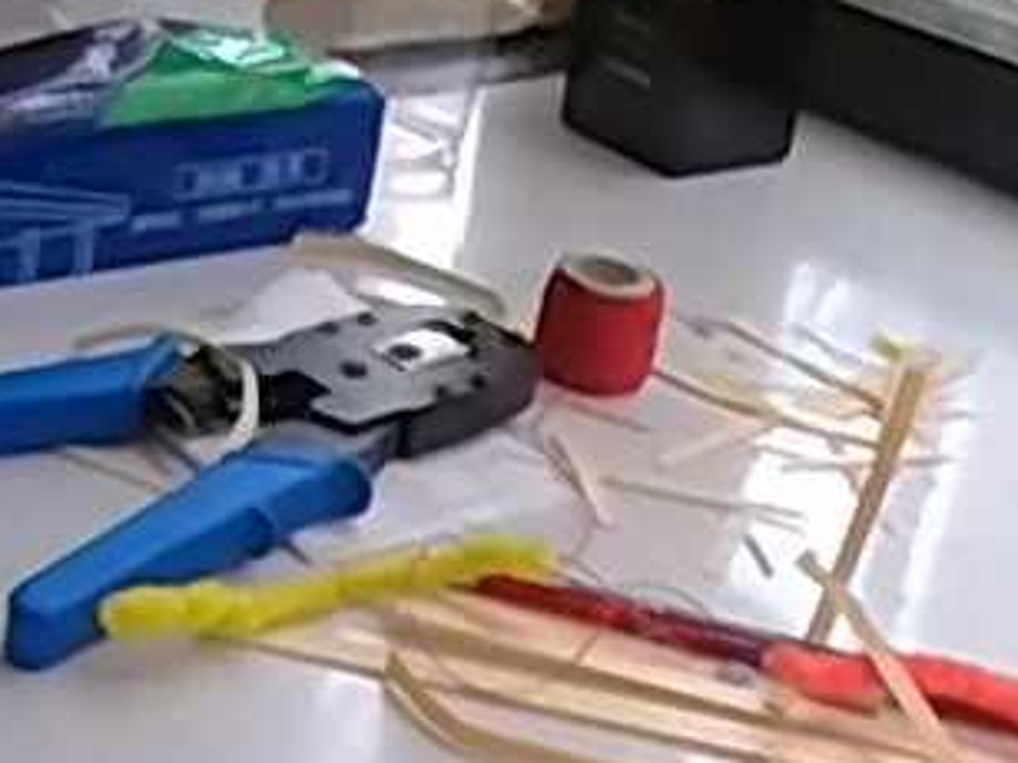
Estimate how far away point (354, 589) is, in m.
0.45
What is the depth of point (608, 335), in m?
0.57
